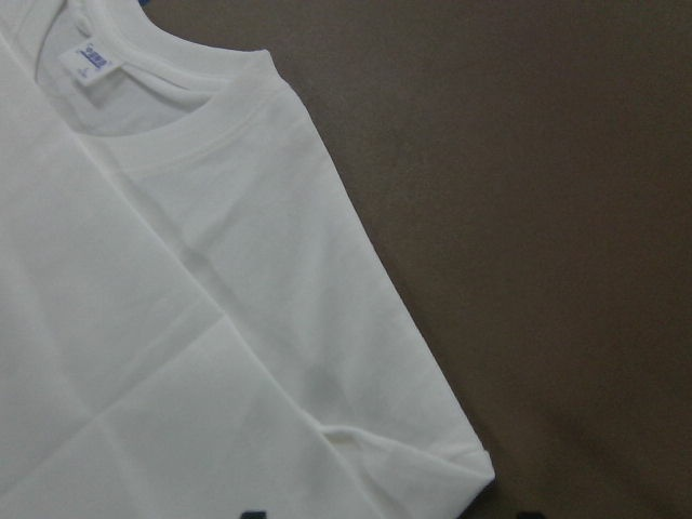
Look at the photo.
The surface at (x=254, y=135) vs the surface at (x=636, y=305): is the first one nearer the camera?
=> No
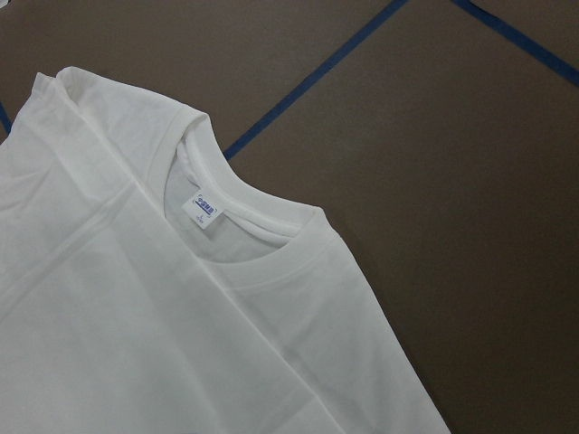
The surface at (x=147, y=112) vs the surface at (x=344, y=203): is the first one nearer the camera?
=> No
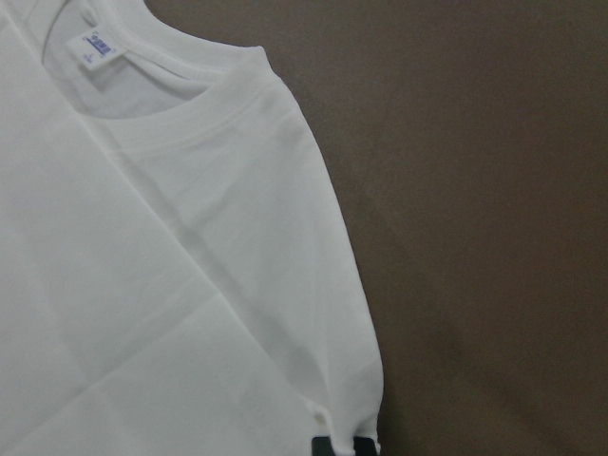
The surface at (x=41, y=393) vs the surface at (x=448, y=48): is the first one nearer the camera?
=> Yes
